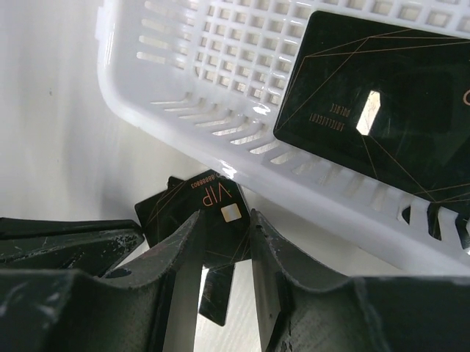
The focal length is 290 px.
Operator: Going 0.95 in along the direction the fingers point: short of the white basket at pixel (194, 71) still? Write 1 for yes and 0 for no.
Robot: 1
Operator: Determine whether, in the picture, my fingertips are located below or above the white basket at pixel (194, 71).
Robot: below
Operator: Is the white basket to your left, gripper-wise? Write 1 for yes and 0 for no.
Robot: 1
